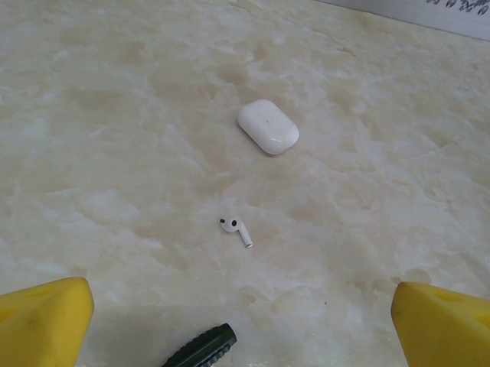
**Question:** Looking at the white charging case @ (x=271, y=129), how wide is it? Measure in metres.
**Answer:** 0.057 m wide.

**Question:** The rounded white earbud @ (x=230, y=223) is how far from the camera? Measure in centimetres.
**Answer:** I'd estimate 23.4 cm.

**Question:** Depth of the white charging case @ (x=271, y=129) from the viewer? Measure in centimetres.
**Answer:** I'd say 28.3 cm.

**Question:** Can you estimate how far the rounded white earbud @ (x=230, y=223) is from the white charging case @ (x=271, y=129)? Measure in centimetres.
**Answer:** Estimated: 10.2 cm.

